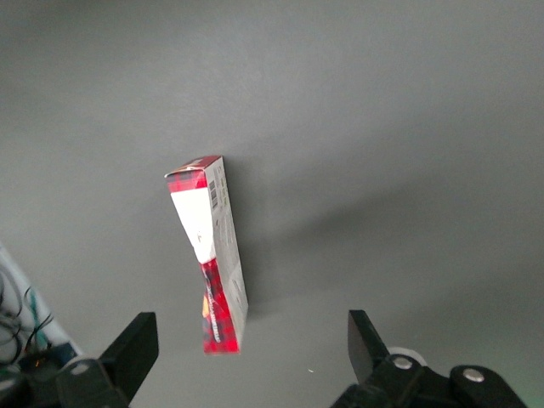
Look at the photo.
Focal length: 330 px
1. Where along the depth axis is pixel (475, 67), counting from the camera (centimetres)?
36.6 cm.
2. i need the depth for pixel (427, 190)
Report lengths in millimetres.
406 mm.
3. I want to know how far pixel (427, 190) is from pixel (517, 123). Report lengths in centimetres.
12.2 cm.
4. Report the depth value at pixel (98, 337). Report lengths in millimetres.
498 mm.
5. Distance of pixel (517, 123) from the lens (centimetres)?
37.9 cm.
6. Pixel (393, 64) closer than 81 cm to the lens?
Yes.
